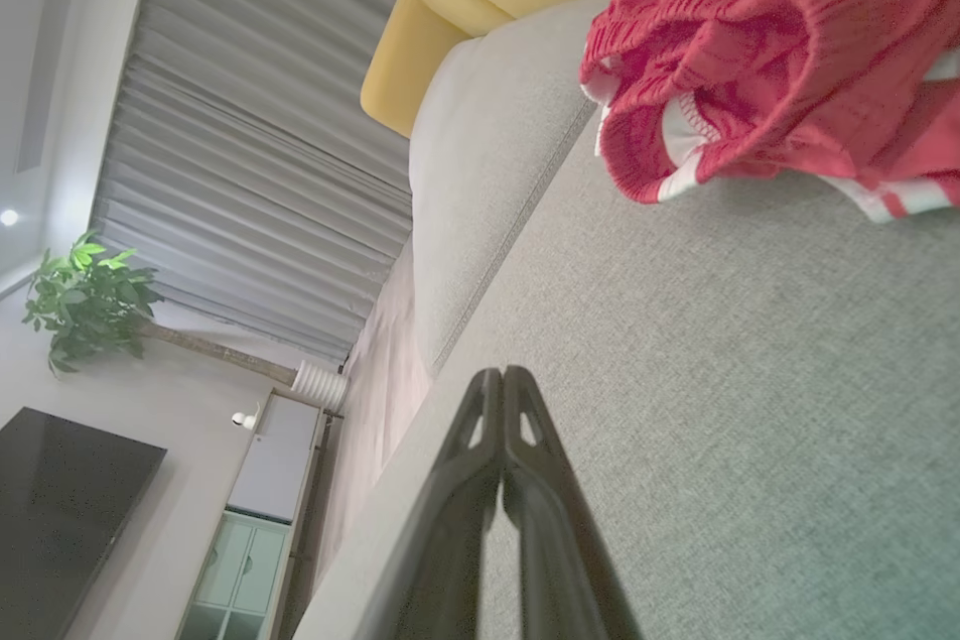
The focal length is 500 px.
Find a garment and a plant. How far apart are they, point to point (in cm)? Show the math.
Garment: at (818, 72), depth ≈ 12.1 cm
Plant: at (88, 303), depth ≈ 290.1 cm
Offset across the image ≈ 253.2 cm
Depth offset = 290.1 - 12.1 = 278.0 cm
Straight-line distance = √(offset across the image² + depth offset²) = √(253.2² + 278.0²) = 376.0 cm
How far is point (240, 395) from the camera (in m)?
3.445
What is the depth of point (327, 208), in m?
3.729
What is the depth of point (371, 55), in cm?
327.2
